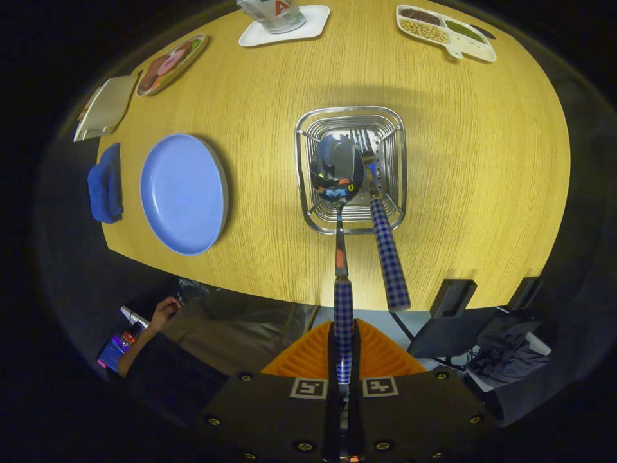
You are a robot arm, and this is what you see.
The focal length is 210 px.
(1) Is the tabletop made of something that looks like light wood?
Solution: Yes, it looks like light wood.
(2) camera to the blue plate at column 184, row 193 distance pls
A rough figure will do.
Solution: Looks like 0.30 meters.
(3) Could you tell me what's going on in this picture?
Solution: A robot gripper holds a spoon with a checkered handle over a wire basket on a wooden table, with a blue plate and other dishes around it.
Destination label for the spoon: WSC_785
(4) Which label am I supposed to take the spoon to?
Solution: WSC_785
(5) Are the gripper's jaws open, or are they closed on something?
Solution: Closed on a spoon handle
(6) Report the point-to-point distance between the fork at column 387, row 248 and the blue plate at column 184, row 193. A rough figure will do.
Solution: Straight line: 0.32 meters.
